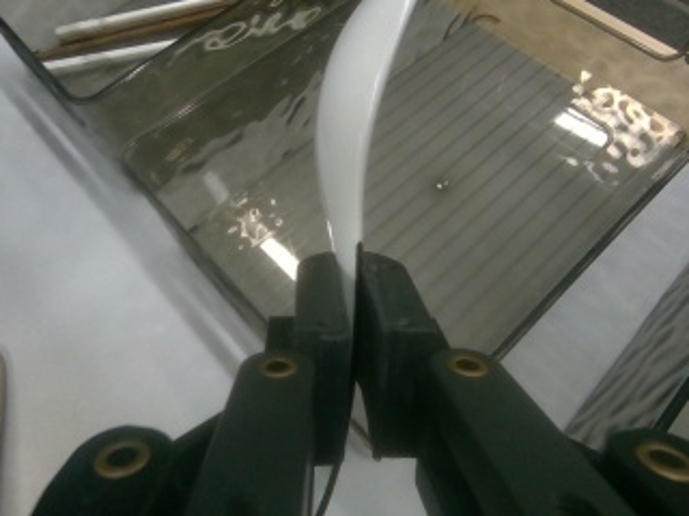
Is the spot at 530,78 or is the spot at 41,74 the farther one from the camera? spot at 530,78
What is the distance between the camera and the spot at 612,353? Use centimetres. 23.0
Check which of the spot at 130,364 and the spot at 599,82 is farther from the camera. spot at 599,82
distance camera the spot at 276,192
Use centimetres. 26.0
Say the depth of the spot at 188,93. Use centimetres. 22.4
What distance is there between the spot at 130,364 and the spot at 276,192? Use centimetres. 11.8
